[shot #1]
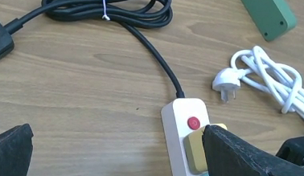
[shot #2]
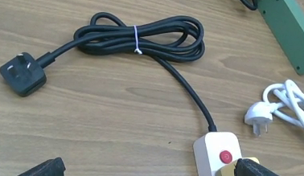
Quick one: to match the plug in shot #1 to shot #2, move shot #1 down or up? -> Down.
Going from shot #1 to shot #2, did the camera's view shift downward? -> No.
